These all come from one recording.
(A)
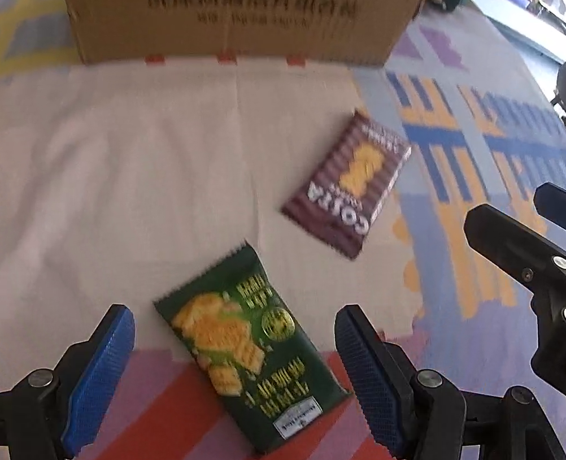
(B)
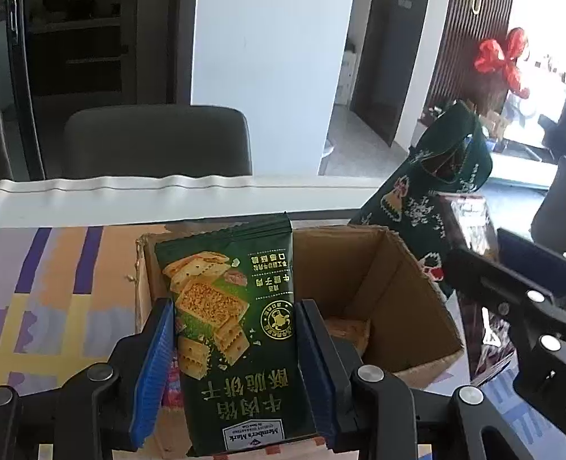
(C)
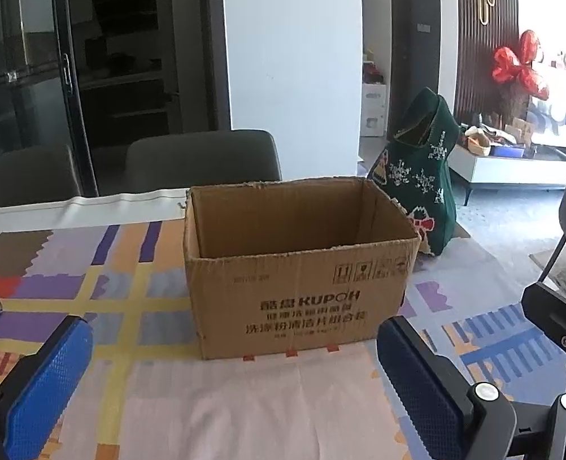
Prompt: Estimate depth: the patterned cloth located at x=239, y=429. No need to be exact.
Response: roughly 30 centimeters

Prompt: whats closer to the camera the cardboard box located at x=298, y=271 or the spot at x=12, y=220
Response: the cardboard box located at x=298, y=271

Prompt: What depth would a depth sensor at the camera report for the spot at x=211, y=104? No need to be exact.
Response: roughly 144 centimeters

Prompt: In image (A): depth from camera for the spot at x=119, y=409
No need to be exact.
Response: roughly 13 centimeters

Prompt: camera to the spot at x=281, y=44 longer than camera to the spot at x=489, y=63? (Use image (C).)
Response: no

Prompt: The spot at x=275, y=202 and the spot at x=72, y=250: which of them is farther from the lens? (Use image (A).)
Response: the spot at x=275, y=202

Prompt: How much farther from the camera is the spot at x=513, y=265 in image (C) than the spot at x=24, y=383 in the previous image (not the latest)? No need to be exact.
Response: 145 centimeters

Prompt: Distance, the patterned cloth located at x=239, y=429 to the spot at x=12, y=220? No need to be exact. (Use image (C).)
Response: roughly 72 centimeters

